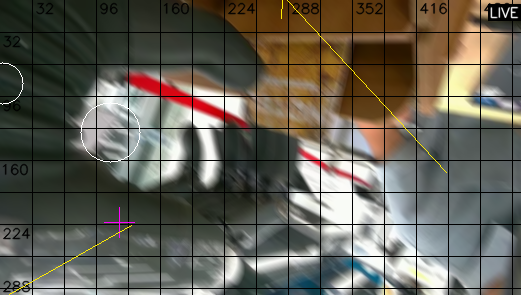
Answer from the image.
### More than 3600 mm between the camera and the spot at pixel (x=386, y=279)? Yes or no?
No.

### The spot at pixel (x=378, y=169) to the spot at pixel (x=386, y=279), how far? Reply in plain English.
The distance from the spot at pixel (x=378, y=169) to the spot at pixel (x=386, y=279) is 1610 mm.

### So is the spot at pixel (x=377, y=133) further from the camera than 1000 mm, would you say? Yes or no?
No.

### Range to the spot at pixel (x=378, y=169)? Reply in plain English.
In this image, the depth of the spot at pixel (x=378, y=169) is roughly 503 mm.

